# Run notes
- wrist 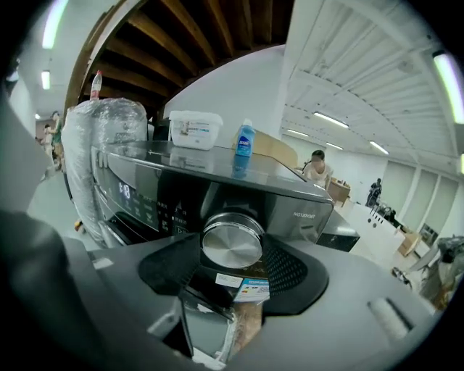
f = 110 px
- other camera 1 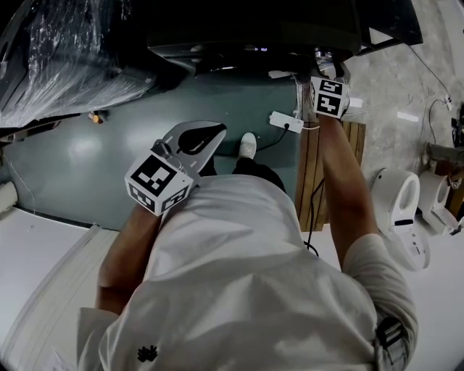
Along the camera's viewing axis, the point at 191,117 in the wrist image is 275 millimetres out.
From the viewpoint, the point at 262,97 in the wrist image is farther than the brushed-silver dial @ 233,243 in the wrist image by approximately 1131 millimetres.
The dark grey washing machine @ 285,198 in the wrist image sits 96 millimetres from the camera.
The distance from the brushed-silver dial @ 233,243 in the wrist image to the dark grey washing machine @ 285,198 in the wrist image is 65 millimetres.
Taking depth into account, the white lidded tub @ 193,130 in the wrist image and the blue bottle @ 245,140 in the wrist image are 157 millimetres apart.
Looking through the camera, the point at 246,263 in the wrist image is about 98 millimetres away.
